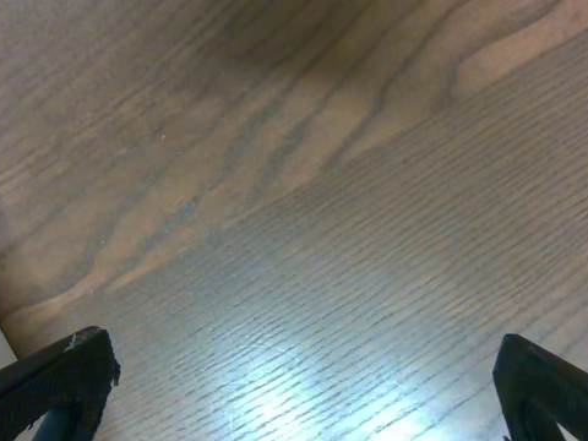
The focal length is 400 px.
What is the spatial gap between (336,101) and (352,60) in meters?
0.023

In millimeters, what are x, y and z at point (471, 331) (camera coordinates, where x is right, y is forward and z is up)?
(99, 221, -62)

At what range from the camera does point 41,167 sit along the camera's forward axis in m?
0.226

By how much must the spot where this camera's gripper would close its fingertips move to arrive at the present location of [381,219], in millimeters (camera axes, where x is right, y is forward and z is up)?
(47, 122, 35)

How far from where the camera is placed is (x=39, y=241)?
0.757 ft

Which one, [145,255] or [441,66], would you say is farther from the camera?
[145,255]

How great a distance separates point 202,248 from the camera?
0.739ft

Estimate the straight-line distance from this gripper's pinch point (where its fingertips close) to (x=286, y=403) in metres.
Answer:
0.155

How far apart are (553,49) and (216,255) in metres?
0.210

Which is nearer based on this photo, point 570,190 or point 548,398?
point 548,398

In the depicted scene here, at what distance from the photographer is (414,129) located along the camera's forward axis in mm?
211

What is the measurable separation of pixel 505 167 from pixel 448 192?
3.2 centimetres

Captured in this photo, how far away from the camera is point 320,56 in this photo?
0.689ft

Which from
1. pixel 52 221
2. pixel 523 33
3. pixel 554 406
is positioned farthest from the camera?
pixel 52 221

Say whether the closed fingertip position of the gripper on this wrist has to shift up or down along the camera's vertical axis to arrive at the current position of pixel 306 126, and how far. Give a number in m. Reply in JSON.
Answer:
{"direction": "up", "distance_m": 0.085}

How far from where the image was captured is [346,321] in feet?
0.737

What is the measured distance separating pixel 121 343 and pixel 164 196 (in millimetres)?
91

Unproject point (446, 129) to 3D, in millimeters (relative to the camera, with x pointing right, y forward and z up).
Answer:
(81, 210, 49)

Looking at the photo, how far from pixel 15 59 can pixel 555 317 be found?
33.2 centimetres

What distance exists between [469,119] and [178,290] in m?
0.186

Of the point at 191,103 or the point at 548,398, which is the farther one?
the point at 191,103

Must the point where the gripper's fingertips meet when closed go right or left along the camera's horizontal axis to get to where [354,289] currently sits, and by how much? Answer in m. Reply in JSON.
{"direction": "right", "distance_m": 0.033}

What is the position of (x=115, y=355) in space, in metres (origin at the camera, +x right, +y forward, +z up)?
(-0.105, 0.235, -0.080)

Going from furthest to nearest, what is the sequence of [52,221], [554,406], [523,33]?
[52,221], [523,33], [554,406]

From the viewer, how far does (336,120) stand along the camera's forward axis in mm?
213

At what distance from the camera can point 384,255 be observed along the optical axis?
0.719ft

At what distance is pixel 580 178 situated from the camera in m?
0.208
